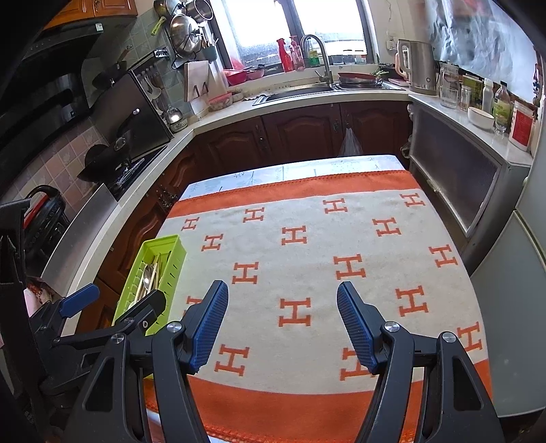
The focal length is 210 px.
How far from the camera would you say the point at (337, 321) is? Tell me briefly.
The camera is separated from the point at (337, 321) by 26.7 centimetres.

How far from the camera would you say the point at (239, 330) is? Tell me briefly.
The camera is separated from the point at (239, 330) by 28.7 centimetres.

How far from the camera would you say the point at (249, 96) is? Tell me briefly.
The camera is separated from the point at (249, 96) by 117.9 centimetres.

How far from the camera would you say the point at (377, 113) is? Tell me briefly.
The camera is separated from the point at (377, 113) by 80.8 centimetres.

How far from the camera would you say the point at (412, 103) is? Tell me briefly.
The camera is separated from the point at (412, 103) by 71.2 centimetres.

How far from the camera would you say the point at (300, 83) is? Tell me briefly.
The camera is separated from the point at (300, 83) by 115.4 centimetres.

